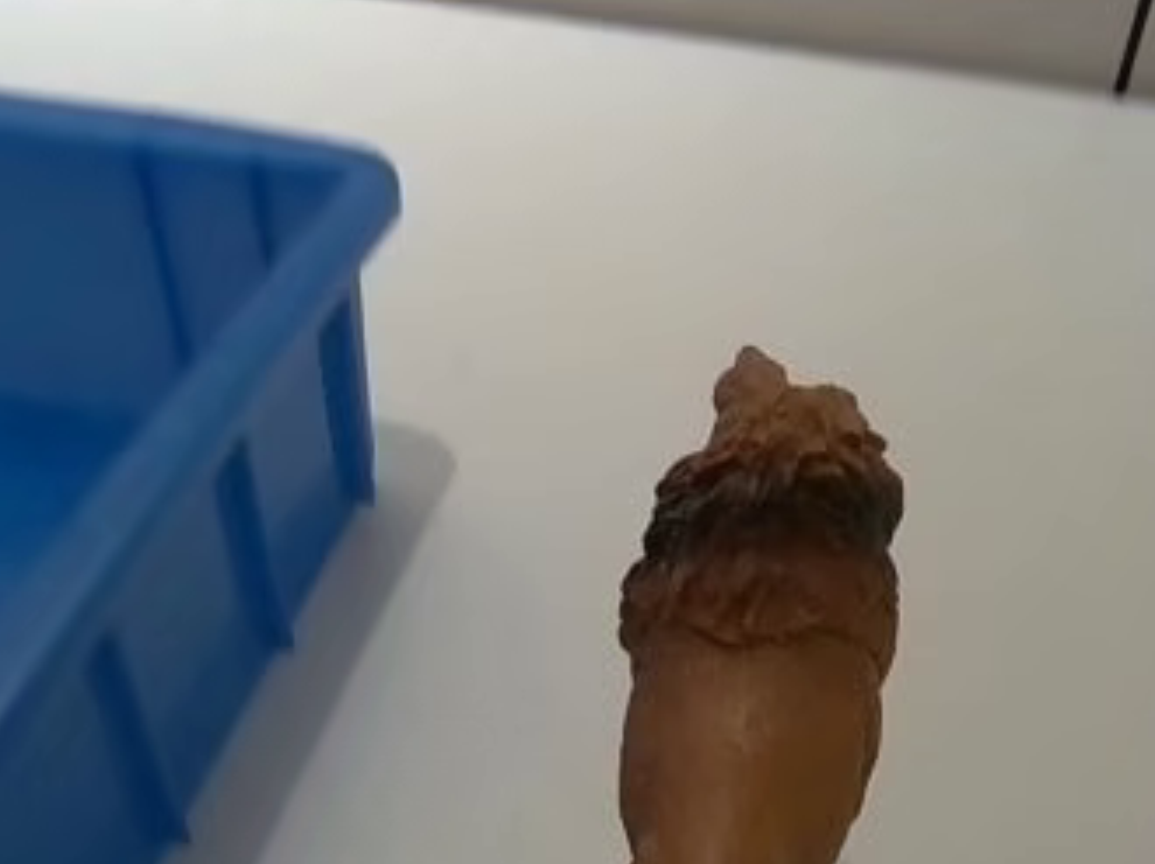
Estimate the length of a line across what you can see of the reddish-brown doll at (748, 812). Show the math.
Physical size ≈ 2.6 cm
Opposite edges: (622, 800), (852, 822)
Apparent size = √((852 - 622)² + (822 - 800)²) = 231 px
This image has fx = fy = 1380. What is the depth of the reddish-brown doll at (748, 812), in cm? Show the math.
Depth = focal length × physical size / apparent size = 1380 × 2.6 / 231 = 15.5 cm
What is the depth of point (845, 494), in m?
0.16
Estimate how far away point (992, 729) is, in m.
0.27
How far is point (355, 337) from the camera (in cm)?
26.6
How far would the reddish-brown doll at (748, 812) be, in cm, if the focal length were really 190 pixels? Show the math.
Depth = focal length × physical size / apparent size = 190 × 2.6 / 231 = 2.1 cm
